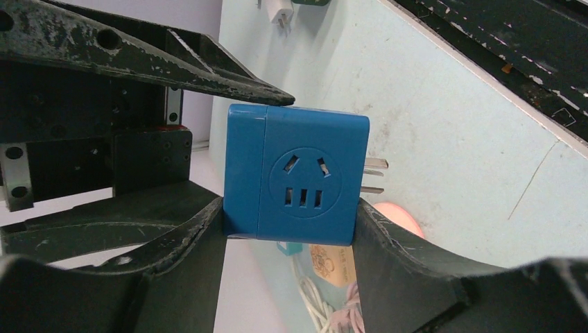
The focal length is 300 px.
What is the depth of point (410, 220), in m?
0.332
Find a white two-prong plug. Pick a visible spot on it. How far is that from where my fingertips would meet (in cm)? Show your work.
Where the fingertips would meet: at (291, 202), depth ≈ 14.9 cm
White two-prong plug: at (282, 13), depth ≈ 45.5 cm
Forward = object depth - fingertip depth = 45.5 - 14.9 = 30.6 cm
Right of the fingertips ≈ -1.8 cm
Down from the fingertips ≈ -25.3 cm
Total distance = √(forward² + right² + down²) = √(30.6² + (-1.8)² + (-25.3)²) = 39.7 cm
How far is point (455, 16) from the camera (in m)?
0.254
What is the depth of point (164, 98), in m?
0.186
